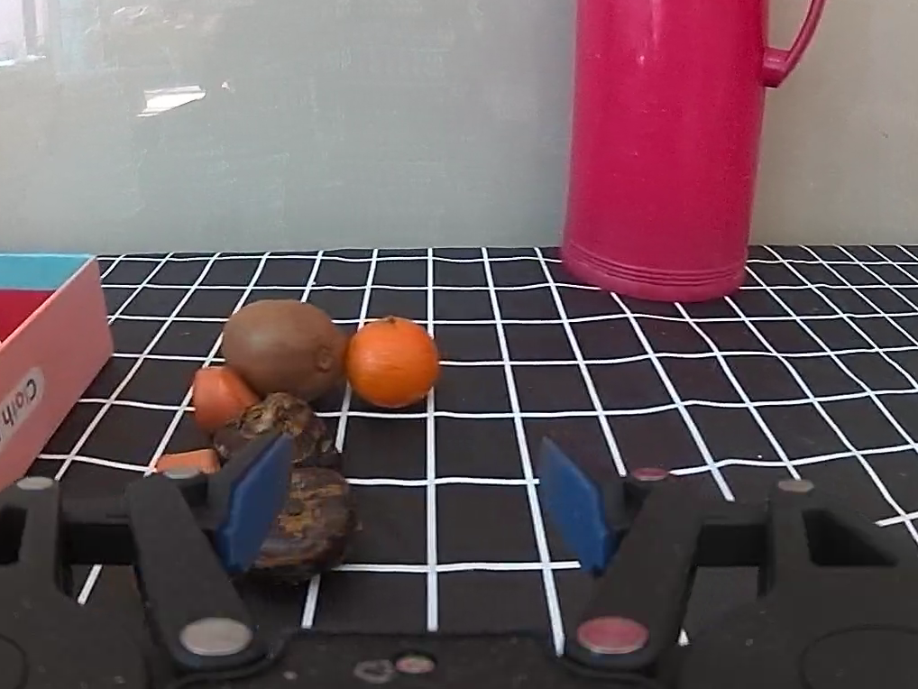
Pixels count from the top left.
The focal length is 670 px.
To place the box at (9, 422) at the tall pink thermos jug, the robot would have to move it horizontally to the right in the image.
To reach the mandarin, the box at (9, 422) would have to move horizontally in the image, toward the right.
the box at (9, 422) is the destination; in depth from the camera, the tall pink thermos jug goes closer
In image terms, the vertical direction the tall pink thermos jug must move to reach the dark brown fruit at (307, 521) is down.
